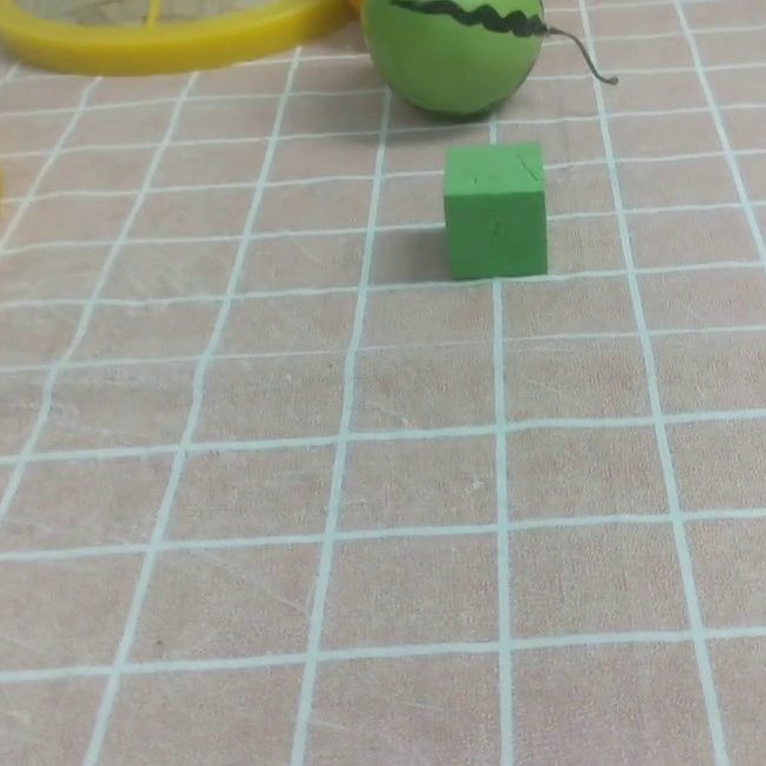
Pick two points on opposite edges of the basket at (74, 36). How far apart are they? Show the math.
Real size ≈ 15.9 cm
Opposite edges: (0, 38), (318, 38)
Size in the image = 318 - 0 = 318 px
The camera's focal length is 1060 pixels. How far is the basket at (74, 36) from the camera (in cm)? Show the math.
Depth = focal length * real size / size in the image = 1060 * 15.9 / 318 = 53.0 cm
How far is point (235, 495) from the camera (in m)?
0.31
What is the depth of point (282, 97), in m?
0.49
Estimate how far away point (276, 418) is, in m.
0.33
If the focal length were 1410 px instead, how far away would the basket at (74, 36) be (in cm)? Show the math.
Depth = focal length * real size / size in the image = 1410 * 15.9 / 318 = 70.5 cm
